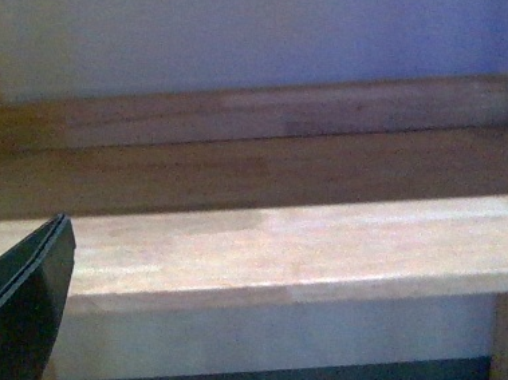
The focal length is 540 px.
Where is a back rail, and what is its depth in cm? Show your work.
Position in the image: (255, 113)
Edges: (261, 89), (263, 137)
Span in pixels = √((263 - 261)² + (137 - 89)²) = 48 px
True span ≈ 5.7 cm
Depth = focal length × true span / span in pixels = 540 × 5.7 / 48 = 64.1 cm
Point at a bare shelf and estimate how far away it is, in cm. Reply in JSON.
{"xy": [268, 253], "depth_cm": 39.3}
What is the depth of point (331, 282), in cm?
35.6
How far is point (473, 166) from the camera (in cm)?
52.3
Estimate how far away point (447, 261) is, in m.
0.369
